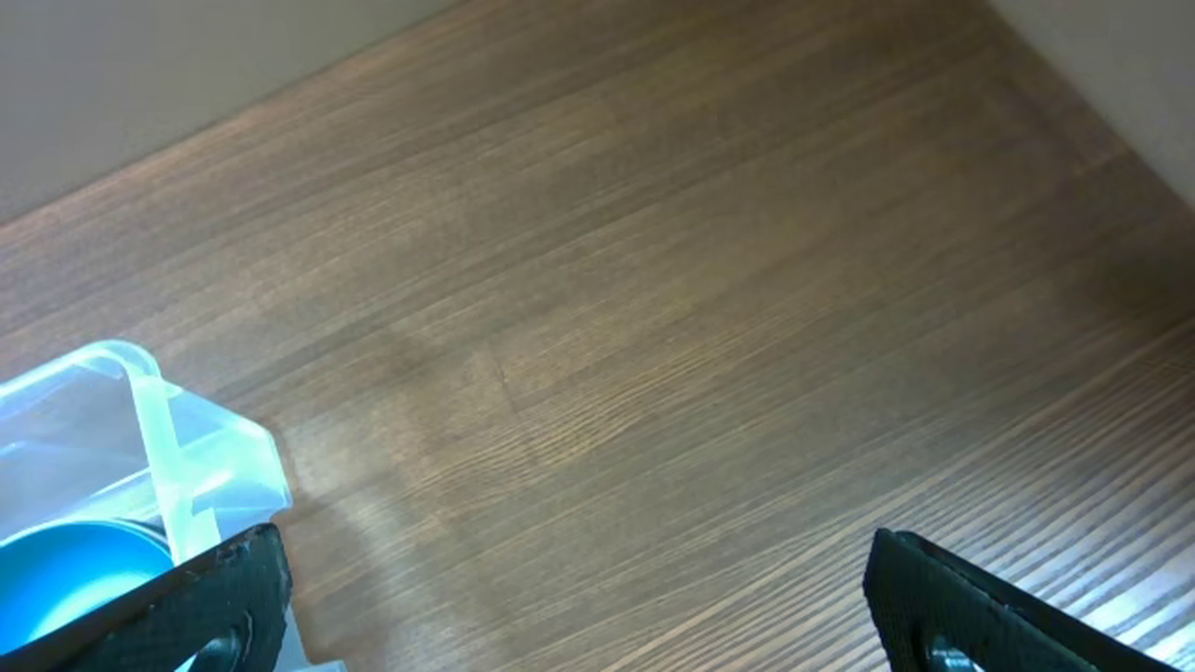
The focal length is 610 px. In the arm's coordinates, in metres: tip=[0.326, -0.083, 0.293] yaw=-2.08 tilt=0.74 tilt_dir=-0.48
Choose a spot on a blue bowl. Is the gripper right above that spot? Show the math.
Blue bowl: pixel (71, 562)
Spot straight below the gripper: (609, 534)
Error right in the picture ≈ -0.312 m
Error up in the picture ≈ -0.017 m
Picture right, in the arm's axes = (cos(yaw), sin(yaw)) = (cos(-2.08), sin(-2.08)) = (-0.487, -0.873)
Picture up, in the arm's axes = (-sin(yaw), cos(yaw)) = (0.873, -0.487)
Move = error right * picture right + error up * picture up = -0.312 * (-0.487, -0.873) + (-0.017) * (0.873, -0.487) = (0.137, 0.281) m
Target = tip + move = (0.326, -0.083) + (0.137, 0.281) = (0.463, 0.198) m
Length of the move = sqrt(0.137^2 + 0.281^2) = 0.313 m
Lined up (within 0.02 m)? 0.313 >= 0.02, so no
